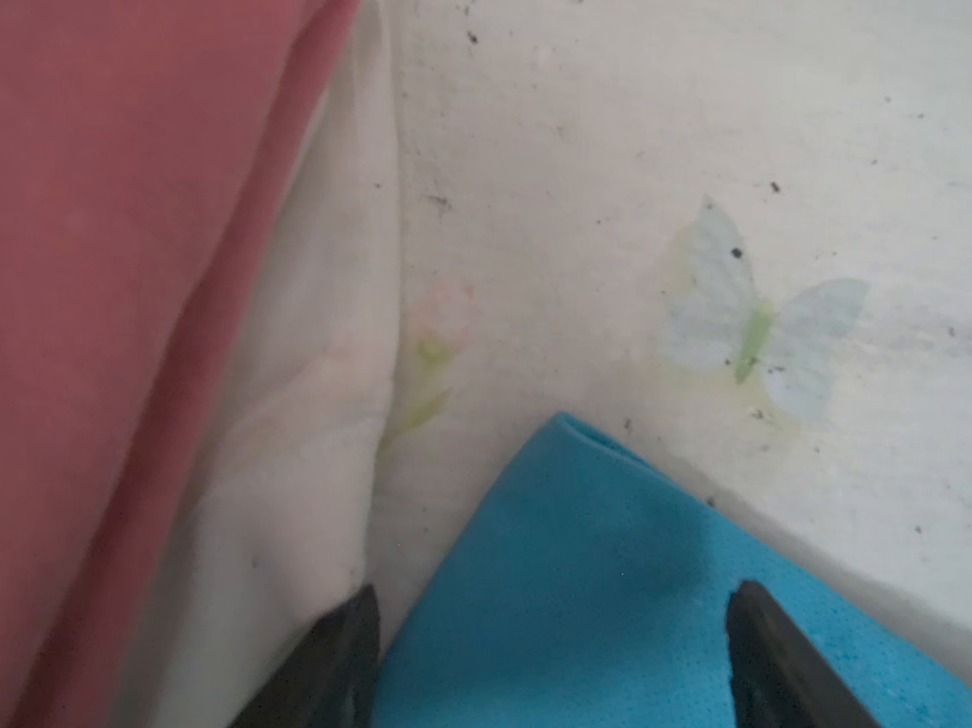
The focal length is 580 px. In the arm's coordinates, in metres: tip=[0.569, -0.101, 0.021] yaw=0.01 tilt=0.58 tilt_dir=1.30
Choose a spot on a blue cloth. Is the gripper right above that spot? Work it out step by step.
Blue cloth: pixel (556, 670)
Going straight down, the gripper lands at: (553, 605)
Gap right in the image: about 0.001 m
Gap up in the image: about -0.010 m
Image right, in the arm's axes = (cos(yaw), sin(yaw)) = (cos(0.01), sin(0.01)) = (1.000, 0.010)
Image up, in the arm's axes = (-sin(yaw), cos(yaw)) = (-0.010, 1.000)
Move = gap right * image right + gap up * image up = 0.001 * (1.000, 0.010) + (-0.010) * (-0.010, 1.000) = (0.001, -0.010) m
Target = tip + move = (0.569, -0.101) + (0.001, -0.010) = (0.570, -0.111) m
Distance to move = sqrt(0.001^2 + (-0.010)^2) = 0.010 m
Lined up (within 0.02 m)? 0.010 < 0.02, so yes
